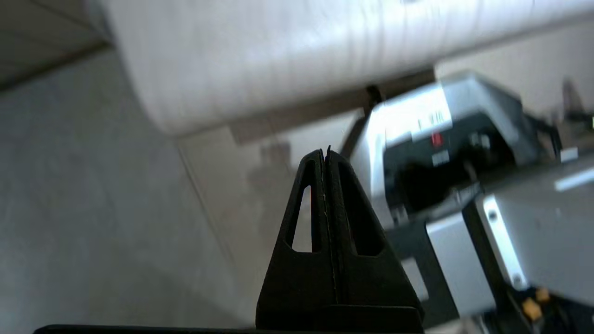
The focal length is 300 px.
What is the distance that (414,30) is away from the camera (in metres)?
0.224

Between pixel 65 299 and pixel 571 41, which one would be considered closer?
pixel 571 41

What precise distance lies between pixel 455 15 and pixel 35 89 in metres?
1.274

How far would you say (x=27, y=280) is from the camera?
1.101 m

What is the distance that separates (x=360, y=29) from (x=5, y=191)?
4.874ft

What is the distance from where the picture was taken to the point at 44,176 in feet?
3.550

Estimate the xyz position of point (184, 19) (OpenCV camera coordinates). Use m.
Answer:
(-0.086, -0.116, 0.227)

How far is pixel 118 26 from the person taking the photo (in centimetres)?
22.8

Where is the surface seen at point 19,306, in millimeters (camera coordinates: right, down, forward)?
(-1025, 498, 1102)

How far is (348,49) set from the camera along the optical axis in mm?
227

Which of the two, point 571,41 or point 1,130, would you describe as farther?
point 1,130

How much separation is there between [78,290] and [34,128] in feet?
1.961

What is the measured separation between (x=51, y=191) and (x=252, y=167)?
0.760m

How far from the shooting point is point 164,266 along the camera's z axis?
3.463 ft

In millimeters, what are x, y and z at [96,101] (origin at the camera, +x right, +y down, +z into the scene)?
(-693, -241, 1028)

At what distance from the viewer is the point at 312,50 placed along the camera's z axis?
0.747ft

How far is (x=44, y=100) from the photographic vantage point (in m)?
1.049

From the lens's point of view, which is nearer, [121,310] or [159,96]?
[159,96]

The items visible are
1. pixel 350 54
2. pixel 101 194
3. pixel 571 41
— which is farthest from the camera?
pixel 101 194

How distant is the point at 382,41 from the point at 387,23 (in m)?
0.013

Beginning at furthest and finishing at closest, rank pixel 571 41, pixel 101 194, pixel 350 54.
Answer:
pixel 101 194
pixel 571 41
pixel 350 54

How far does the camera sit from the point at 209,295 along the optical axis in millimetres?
1054

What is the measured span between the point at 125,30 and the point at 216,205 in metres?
0.854
